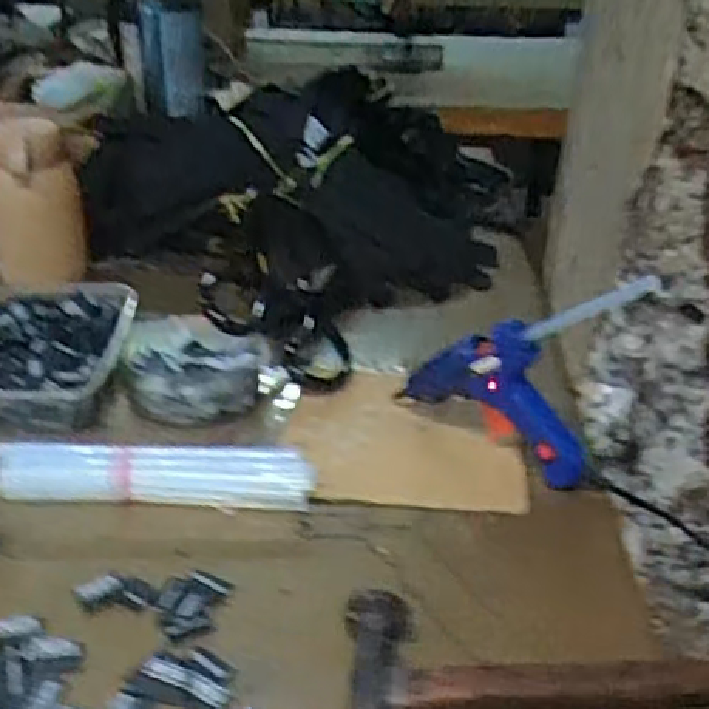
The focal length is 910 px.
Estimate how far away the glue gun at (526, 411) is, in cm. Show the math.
Endpoints: (660, 279), (542, 479)
True size ≈ 14.3 cm
Size in pixels = √((660 - 542)² + (479 - 279)²) = 232 px
Distance = focal length × true size / size in pixels = 910 × 14.3 / 232 = 56.1 cm
